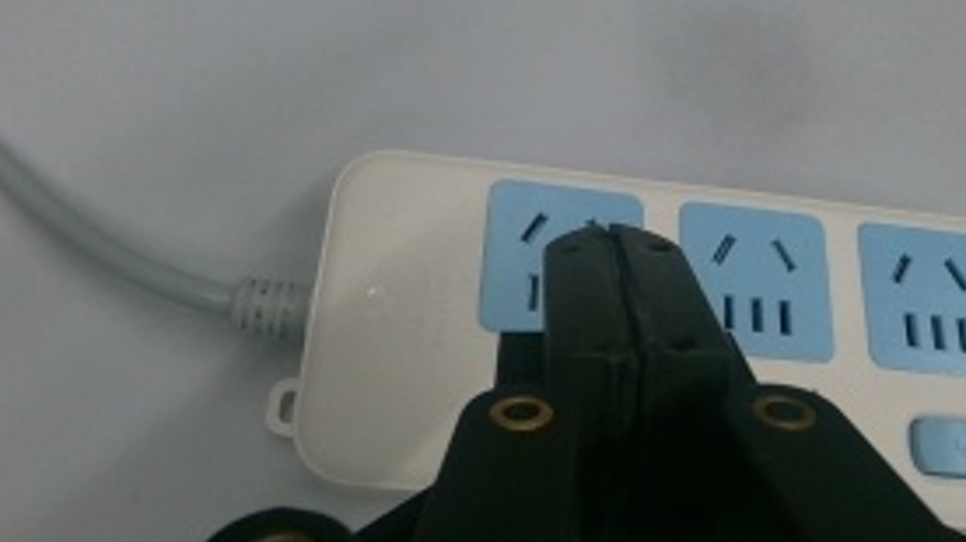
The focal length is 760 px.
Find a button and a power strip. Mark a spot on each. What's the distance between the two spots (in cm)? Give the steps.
Button: pixel (953, 449), depth ≈ 15.8 cm
Power strip: pixel (883, 305), depth ≈ 16.8 cm
Gap in the image plane ≈ 3.1 cm
Depth gap = 16.8 - 15.8 = 1.0 cm
Distance = sqrt(gap in the image plane^2 + depth gap^2) = sqrt(3.1^2 + 1.0^2) = 3.3 cm
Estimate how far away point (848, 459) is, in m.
0.067
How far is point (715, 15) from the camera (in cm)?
22.8
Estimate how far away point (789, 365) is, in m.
0.160
